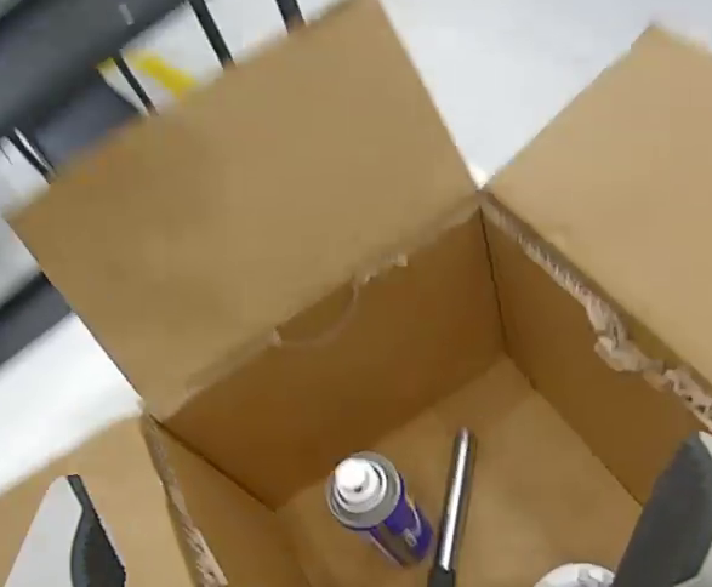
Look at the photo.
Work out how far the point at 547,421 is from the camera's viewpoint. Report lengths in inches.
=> 16.0 in
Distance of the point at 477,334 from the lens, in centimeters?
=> 42.4 cm
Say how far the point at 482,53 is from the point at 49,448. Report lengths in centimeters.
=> 163.3 cm
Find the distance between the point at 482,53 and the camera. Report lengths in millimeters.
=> 1809 mm
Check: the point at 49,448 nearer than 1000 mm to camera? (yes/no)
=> Yes
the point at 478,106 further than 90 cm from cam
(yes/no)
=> Yes
